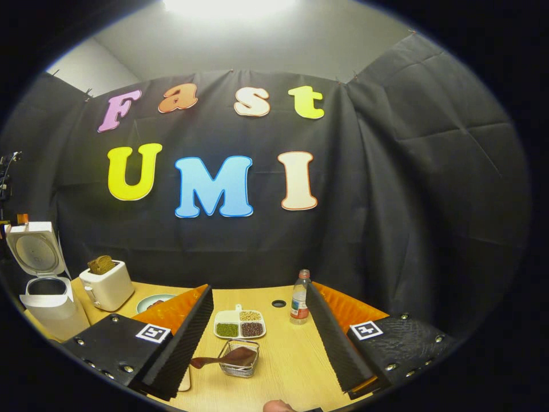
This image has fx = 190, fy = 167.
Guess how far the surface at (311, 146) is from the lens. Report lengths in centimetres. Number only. 85.2
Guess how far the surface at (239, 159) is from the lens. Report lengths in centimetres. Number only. 78.2
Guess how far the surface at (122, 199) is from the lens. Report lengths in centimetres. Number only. 65.8
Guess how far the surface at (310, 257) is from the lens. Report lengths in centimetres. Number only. 80.8
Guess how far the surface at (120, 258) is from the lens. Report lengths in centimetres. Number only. 65.8
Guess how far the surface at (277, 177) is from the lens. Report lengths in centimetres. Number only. 80.7
